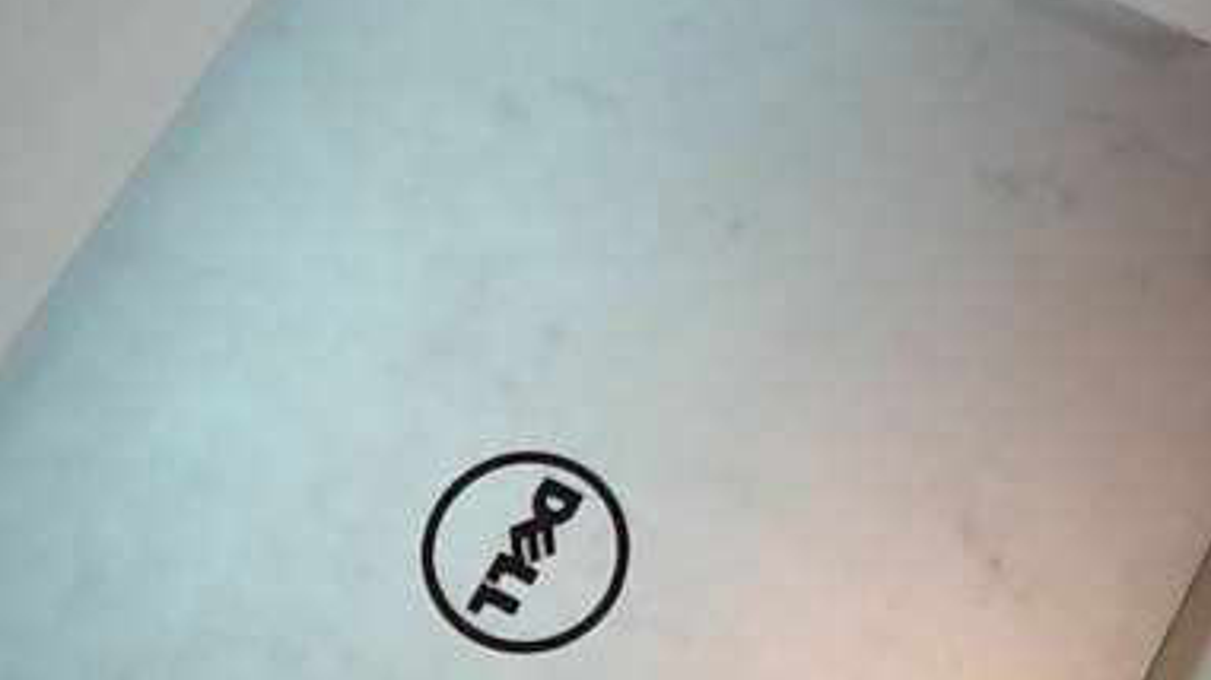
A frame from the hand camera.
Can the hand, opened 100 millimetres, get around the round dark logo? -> Yep.
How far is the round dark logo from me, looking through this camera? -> 278 millimetres.
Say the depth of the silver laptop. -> 280 millimetres.
